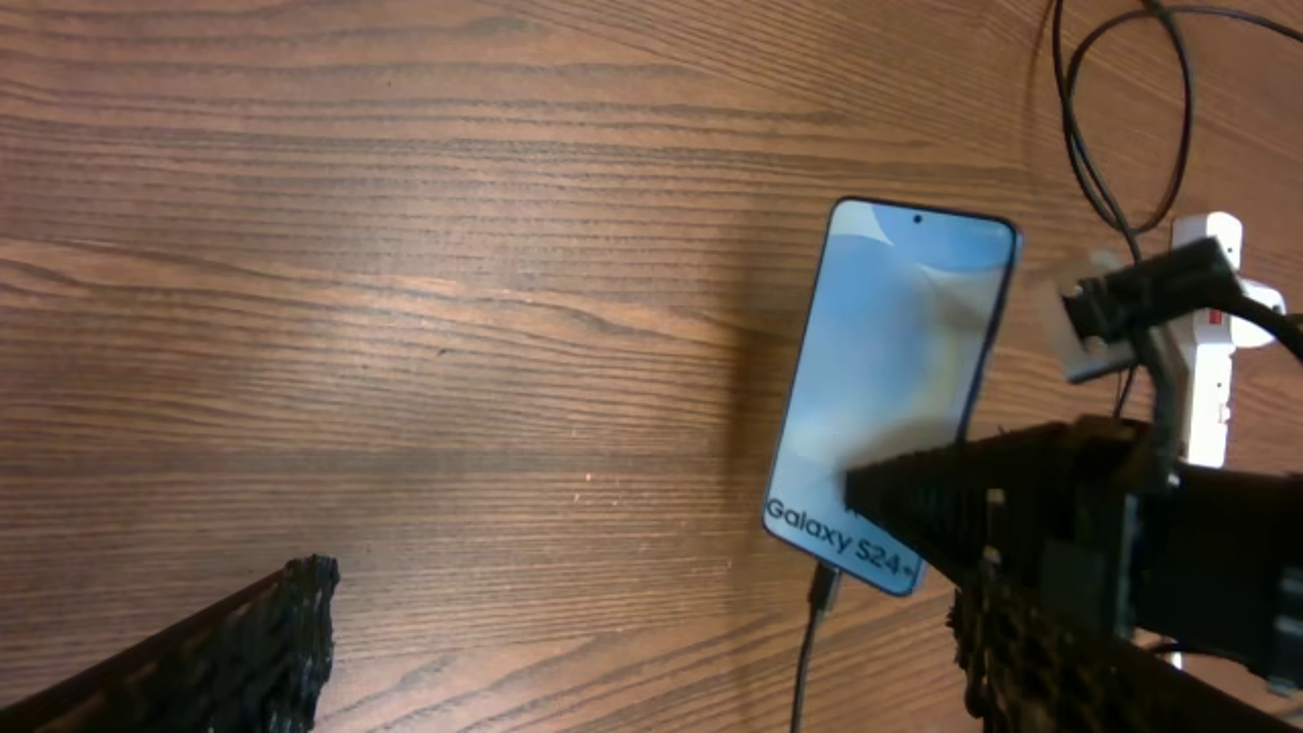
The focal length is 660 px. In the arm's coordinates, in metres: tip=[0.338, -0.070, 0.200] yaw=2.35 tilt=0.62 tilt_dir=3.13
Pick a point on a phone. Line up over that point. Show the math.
Phone: pixel (917, 263)
Going straight down, the gripper lands at: (427, 428)
Gap right in the image ≈ 0.175 m
Gap up in the image ≈ 0.070 m
Image right, in the arm's axes = (cos(yaw), sin(yaw)) = (cos(2.35), sin(2.35)) = (-0.703, 0.711)
Image up, in the arm's axes = (-sin(yaw), cos(yaw)) = (-0.711, -0.703)
Move = gap right × image right + gap up × image up = 0.175 × (-0.703, 0.711) + 0.070 × (-0.711, -0.703) = (-0.173, 0.075) m
New position = tip + move = (0.338, -0.070) + (-0.173, 0.075) = (0.165, 0.005) m
Length of the move = √((-0.173)² + 0.075²) = 0.189 m
Already lined up (within 0.02 m)? 0.189 ≥ 0.02, so no
